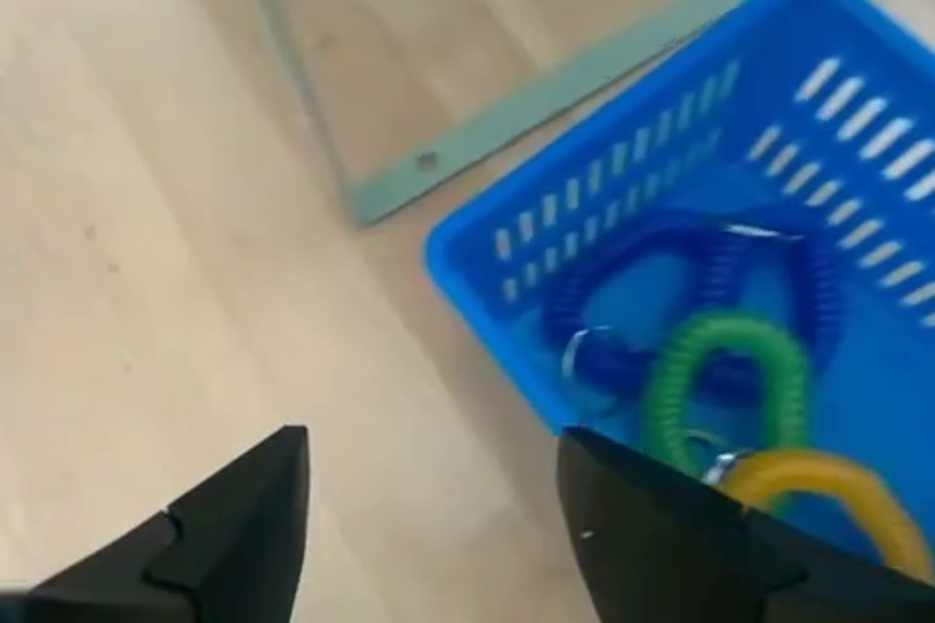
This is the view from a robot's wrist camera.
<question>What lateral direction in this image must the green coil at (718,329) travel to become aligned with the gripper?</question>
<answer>Left</answer>
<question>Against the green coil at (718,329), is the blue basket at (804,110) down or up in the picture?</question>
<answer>Up</answer>
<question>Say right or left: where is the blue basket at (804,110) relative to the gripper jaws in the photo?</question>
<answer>Right</answer>
